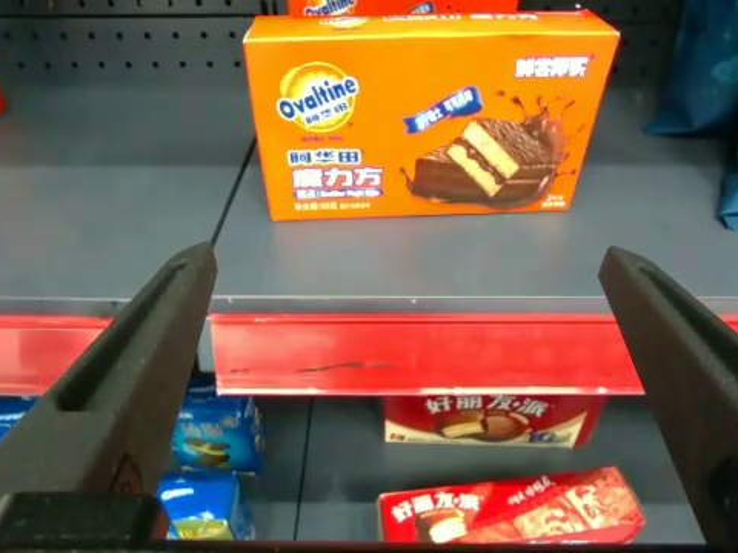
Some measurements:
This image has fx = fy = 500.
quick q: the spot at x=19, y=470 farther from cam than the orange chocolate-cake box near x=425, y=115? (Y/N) N
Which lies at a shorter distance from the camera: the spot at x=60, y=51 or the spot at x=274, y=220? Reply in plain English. I'd say the spot at x=274, y=220.
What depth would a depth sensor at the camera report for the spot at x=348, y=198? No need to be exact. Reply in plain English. Around 13 inches.
